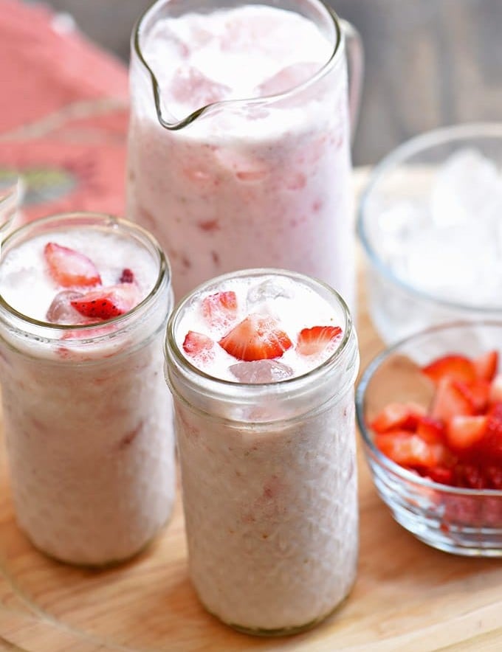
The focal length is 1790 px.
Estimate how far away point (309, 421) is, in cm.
66.3
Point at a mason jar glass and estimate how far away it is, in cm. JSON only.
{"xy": [269, 479], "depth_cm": 67.3}
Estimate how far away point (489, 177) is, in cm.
93.7
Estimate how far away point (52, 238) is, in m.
0.737
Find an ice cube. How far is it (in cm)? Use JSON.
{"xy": [287, 78], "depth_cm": 74.1}
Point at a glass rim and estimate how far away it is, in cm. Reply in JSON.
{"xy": [257, 387], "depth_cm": 64.7}
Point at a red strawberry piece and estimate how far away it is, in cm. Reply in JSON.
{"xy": [256, 339], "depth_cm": 66.2}
